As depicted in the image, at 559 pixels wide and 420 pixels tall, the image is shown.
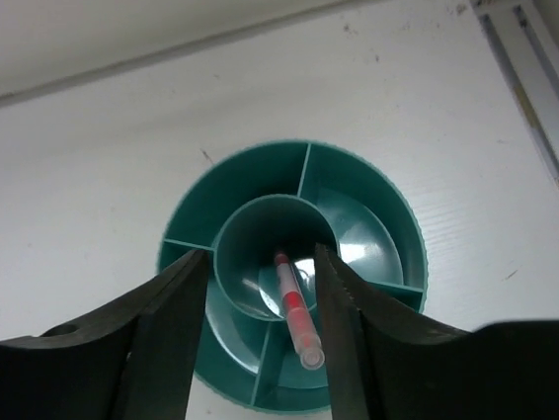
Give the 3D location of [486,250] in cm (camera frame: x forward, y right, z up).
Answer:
(28.4, 15.0, -2.9)

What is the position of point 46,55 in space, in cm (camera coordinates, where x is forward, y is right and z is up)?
(38.4, -23.5, 15.5)

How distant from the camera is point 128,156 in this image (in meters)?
0.361

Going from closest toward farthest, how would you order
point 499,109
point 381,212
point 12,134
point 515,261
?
1. point 381,212
2. point 515,261
3. point 499,109
4. point 12,134

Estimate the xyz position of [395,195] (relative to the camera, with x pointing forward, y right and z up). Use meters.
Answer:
(0.217, 0.064, 0.008)

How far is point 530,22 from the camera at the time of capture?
349mm

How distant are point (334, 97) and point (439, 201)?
126 mm

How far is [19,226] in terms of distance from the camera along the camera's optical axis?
0.359 meters

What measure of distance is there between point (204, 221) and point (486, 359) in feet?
0.743

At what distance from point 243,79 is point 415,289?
0.837 feet

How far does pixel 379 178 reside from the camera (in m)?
0.220

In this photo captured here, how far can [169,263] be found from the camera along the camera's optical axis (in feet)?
0.737

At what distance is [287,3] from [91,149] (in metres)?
0.239

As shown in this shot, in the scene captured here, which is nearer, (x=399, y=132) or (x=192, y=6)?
(x=399, y=132)

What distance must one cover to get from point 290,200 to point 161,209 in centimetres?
17.9

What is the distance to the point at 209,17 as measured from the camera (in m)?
0.378

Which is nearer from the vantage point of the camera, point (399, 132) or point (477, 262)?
point (477, 262)

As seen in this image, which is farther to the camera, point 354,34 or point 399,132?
point 354,34

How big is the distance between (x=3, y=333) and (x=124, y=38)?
0.965ft

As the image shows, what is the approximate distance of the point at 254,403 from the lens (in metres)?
0.190

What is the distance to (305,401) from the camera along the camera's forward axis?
0.684 feet

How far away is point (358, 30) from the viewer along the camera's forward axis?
1.177 ft

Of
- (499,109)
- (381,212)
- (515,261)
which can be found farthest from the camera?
(499,109)
